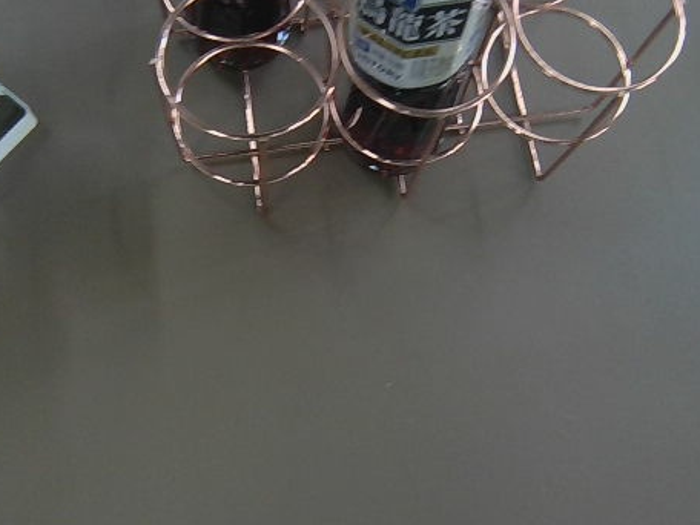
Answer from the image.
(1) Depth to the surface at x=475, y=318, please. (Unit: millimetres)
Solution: Somewhere near 434mm.
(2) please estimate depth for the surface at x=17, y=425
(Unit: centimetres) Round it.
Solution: 39cm.
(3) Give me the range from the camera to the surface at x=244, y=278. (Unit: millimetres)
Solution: That's 426mm.
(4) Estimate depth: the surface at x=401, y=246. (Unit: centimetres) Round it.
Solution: 44cm or so.
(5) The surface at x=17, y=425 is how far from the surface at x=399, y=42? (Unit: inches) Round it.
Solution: Close to 11in.
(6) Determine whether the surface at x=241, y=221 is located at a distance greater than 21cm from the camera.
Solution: yes
